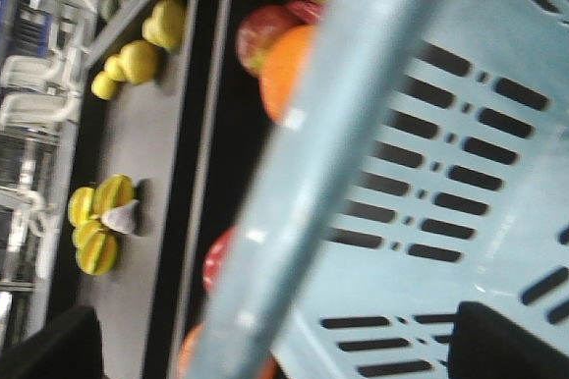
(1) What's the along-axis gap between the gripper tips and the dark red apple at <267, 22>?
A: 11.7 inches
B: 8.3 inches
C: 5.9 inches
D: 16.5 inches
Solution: D: 16.5 inches
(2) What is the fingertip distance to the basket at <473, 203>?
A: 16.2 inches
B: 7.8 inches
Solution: B: 7.8 inches
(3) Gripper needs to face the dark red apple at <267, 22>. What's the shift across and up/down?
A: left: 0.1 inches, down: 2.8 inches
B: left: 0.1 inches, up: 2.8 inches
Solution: B: left: 0.1 inches, up: 2.8 inches
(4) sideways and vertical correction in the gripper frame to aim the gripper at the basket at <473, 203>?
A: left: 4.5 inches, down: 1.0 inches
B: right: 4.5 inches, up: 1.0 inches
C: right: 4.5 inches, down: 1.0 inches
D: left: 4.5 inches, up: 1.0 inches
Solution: C: right: 4.5 inches, down: 1.0 inches
